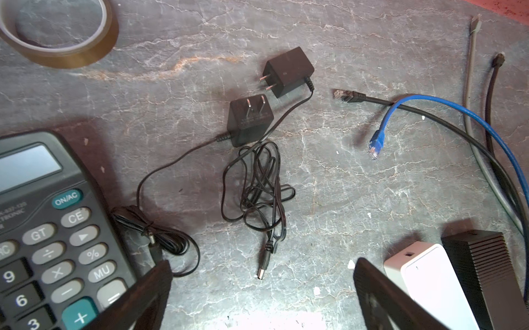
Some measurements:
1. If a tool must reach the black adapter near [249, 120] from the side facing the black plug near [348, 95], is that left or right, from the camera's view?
Right
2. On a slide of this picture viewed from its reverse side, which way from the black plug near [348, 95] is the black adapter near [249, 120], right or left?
Right
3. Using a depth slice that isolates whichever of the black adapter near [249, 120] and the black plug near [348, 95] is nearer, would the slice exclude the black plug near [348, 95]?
Yes
